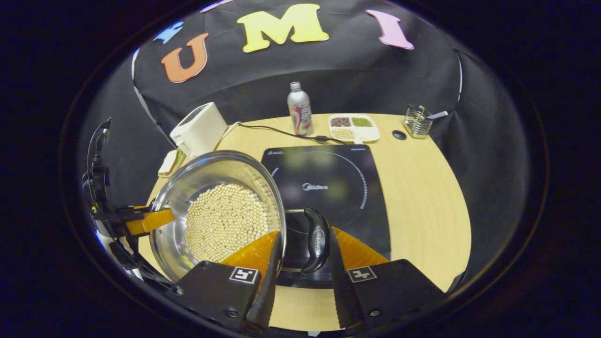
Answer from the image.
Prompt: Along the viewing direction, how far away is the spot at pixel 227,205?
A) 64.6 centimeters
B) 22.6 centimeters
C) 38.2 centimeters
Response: B)

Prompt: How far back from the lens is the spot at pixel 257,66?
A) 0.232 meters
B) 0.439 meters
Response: B)

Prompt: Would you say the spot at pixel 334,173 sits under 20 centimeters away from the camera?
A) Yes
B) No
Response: B)

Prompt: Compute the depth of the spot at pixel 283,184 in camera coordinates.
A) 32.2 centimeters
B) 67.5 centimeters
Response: A)

